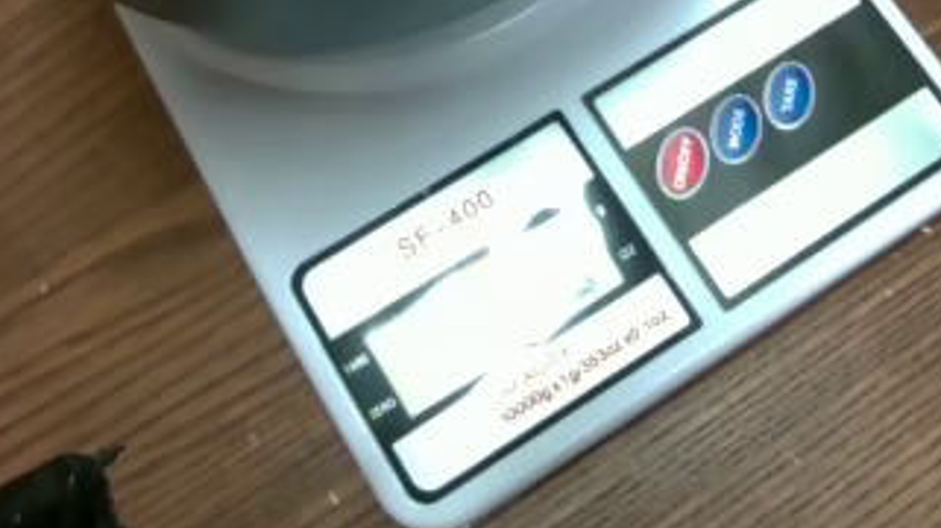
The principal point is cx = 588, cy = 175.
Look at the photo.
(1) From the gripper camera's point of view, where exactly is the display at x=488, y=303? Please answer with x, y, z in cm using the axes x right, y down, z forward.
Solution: -2.1, 2.6, 19.8
